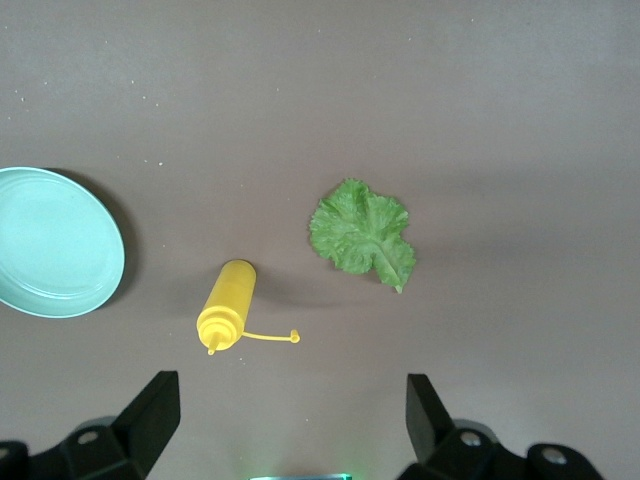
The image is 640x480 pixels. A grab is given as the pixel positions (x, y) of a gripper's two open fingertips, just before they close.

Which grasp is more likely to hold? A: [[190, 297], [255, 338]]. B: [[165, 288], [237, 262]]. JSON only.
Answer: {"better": "A", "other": "misses"}

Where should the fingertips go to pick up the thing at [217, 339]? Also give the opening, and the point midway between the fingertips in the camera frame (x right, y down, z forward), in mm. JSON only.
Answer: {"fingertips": [[192, 306], [254, 329]], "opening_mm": 68, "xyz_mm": [-103, 80, 406]}

